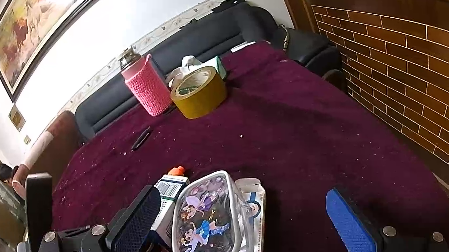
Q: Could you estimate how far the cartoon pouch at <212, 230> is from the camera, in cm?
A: 13.6
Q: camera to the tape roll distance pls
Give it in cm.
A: 34.5
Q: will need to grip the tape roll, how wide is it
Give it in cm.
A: 9.8
